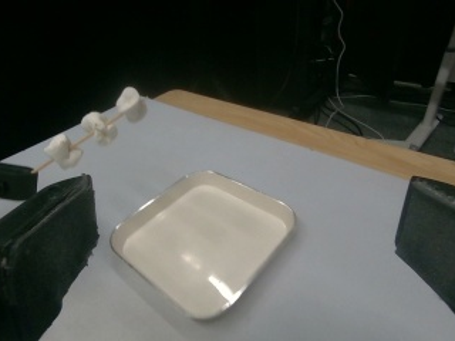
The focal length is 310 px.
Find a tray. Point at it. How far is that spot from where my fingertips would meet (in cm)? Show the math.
Where the fingertips would meet: at (238, 188), depth ~ 11.2 cm
Tray: at (198, 240), depth ~ 31.8 cm
Forward = object depth - fingertip depth = 31.8 - 11.2 = 20.6 cm
Right of the fingertips ~ -2.5 cm
Down from the fingertips ~ 6.6 cm
Distance = sqrt(forward**2 + right**2 + down**2) = sqrt(20.6**2 + (-2.5)**2 + 6.6**2) = 21.8 cm
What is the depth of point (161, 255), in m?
0.31
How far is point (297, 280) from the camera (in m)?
0.27
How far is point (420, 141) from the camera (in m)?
1.43
